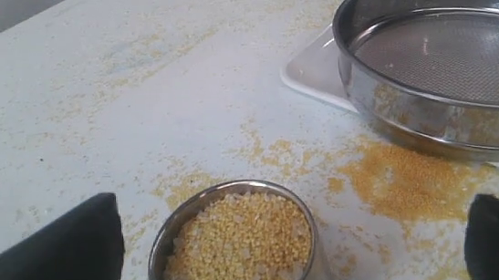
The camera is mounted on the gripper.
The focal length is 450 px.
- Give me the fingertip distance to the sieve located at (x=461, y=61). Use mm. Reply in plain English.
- The straight-line distance between the gripper tips and the sieve located at (x=461, y=61) is 303 millimetres.
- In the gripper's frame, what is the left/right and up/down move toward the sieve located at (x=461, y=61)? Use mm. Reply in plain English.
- To line the gripper up with the sieve located at (x=461, y=61) in its own frame, it should move 142 millimetres right and 26 millimetres down.
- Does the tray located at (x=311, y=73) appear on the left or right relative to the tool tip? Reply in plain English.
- To line up with the tray, the gripper must shift right.
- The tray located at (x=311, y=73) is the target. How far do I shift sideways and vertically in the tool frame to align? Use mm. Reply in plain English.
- The sideways and vertical offset from the gripper's axis to the tray located at (x=311, y=73) is 17 millimetres right and 39 millimetres down.
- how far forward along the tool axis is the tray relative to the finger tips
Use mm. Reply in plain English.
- The remaining forward travel before the fingers are even with the tray is 276 millimetres.
